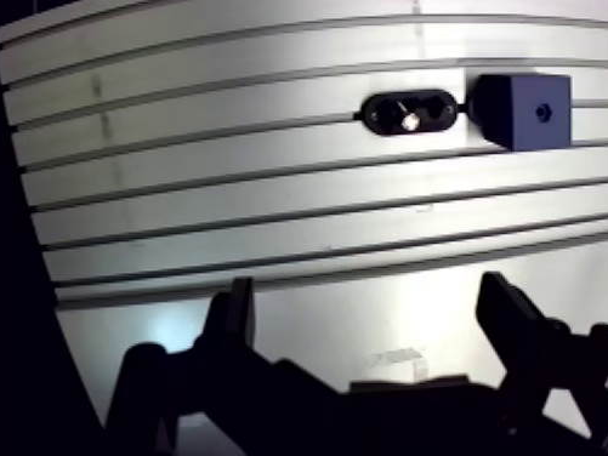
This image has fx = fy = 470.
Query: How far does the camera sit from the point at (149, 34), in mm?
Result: roughly 431 mm
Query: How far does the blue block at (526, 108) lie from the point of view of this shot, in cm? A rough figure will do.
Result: roughly 41 cm
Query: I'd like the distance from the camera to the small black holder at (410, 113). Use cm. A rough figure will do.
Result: roughly 44 cm
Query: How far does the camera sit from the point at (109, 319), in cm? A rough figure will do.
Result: roughly 52 cm
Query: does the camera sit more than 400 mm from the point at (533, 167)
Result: yes
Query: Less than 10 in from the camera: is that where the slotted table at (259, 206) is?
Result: no
